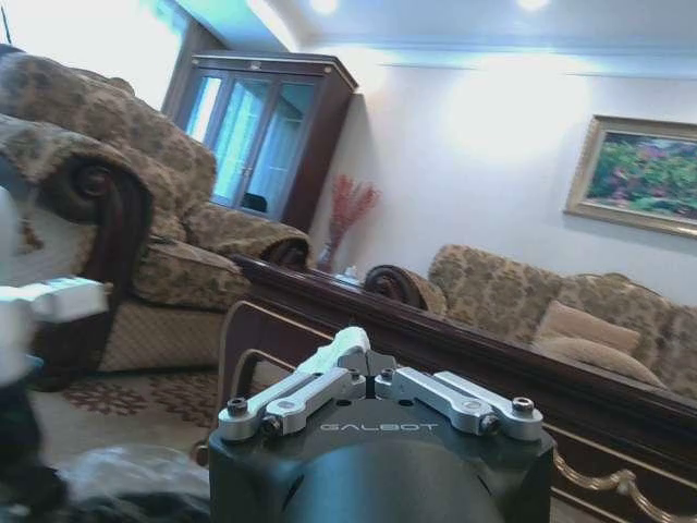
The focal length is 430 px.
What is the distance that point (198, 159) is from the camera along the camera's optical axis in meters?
2.108

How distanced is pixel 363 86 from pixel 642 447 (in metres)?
3.426

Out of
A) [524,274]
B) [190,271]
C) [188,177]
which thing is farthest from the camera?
[524,274]

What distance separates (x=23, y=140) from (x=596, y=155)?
2.930 meters

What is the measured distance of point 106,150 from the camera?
41.91 inches

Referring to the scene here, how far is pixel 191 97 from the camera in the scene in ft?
12.832

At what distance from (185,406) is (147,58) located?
3.516 meters

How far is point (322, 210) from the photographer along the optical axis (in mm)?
3518

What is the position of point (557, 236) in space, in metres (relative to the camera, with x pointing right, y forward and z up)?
(1.368, 2.706, 0.176)

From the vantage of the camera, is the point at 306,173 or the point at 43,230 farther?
the point at 306,173

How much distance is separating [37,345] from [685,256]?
303.8 cm

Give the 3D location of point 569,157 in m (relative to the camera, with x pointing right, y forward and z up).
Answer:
(1.476, 2.759, 0.699)

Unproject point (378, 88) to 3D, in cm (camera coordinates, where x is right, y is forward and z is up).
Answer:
(29.2, 349.0, 144.5)

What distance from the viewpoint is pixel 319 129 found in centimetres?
329.3

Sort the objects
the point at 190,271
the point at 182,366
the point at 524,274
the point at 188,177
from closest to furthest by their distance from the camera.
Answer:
the point at 190,271, the point at 182,366, the point at 188,177, the point at 524,274

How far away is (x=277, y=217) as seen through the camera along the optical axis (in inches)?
125.48

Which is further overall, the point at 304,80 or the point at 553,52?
the point at 304,80

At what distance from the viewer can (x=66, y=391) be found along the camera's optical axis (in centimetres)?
116.5

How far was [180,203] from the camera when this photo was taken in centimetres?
193.0

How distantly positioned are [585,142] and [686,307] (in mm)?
1169

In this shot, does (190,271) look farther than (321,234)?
No

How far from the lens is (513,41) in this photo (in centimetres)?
303.6

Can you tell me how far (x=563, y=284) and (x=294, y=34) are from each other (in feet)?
10.236
